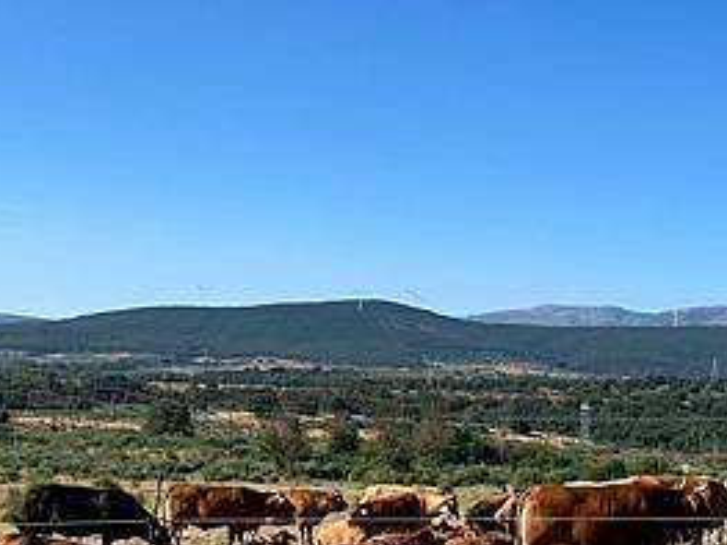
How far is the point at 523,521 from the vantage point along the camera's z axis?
18.3 meters

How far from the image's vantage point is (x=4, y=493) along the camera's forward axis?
40066 mm

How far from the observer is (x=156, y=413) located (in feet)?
232

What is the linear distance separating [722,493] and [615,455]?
82.4ft

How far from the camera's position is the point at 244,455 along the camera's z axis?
179 feet

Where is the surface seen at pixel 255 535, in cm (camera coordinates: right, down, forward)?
(-166, 412, 2577)

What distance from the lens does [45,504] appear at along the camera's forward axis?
88.1 ft

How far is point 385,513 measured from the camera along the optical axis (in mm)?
27533

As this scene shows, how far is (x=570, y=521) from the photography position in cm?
1859

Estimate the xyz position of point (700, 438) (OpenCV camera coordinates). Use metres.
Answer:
(16.11, 7.97, 76.10)

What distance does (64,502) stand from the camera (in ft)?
88.0

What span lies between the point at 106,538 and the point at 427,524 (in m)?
4.63

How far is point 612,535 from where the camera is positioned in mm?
18666

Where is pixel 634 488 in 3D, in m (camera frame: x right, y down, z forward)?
(3.30, 2.64, 19.50)
